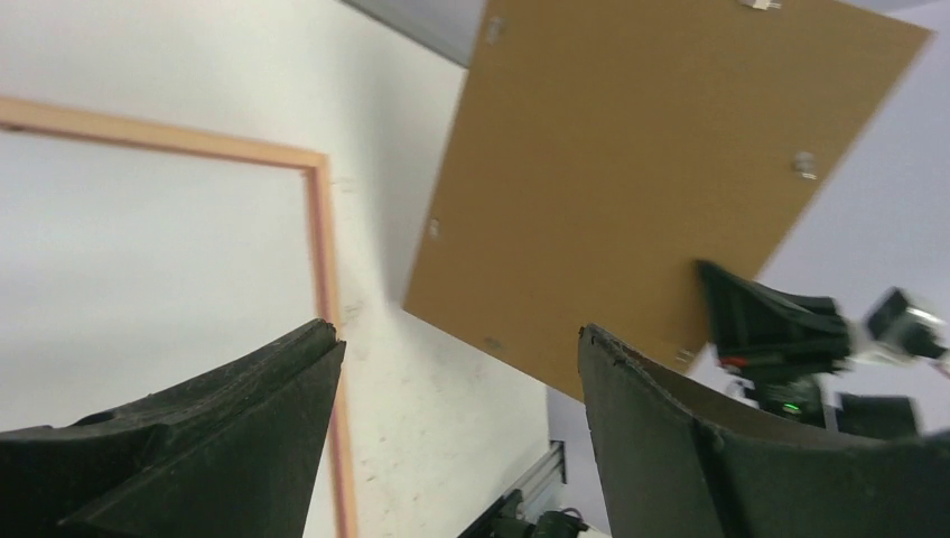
can u tell if the backing board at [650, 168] is left or right of gripper
right

Along the tool's pointing axis, how far past the tip is the backing board? (Unit: m)
0.249

